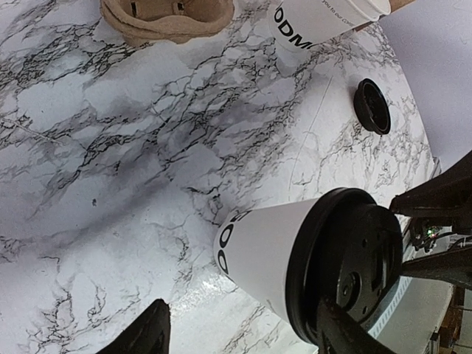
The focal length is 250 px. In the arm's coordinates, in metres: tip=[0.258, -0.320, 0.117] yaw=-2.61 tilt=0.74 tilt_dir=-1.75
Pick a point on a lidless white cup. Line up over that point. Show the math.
Lidless white cup: pixel (300, 23)
Spot straight below the gripper: (173, 262)
Gap right in the picture ≈ 0.112 m
Gap up in the picture ≈ 0.234 m
Picture right, in the arm's axes = (cos(yaw), sin(yaw)) = (cos(-2.61), sin(-2.61)) = (-0.862, -0.507)
Picture up, in the arm's axes = (-sin(yaw), cos(yaw)) = (0.507, -0.862)
Move = gap right · picture right + gap up · picture up = 0.112 · (-0.862, -0.507) + 0.234 · (0.507, -0.862) = (0.022, -0.258) m
New position = tip + move = (0.258, -0.320) + (0.022, -0.258) = (0.280, -0.578) m
Length of the move = √(0.022² + (-0.258)²) = 0.259 m
Lined up to begin with (within 0.02 m)? 0.259 ≥ 0.02, so no
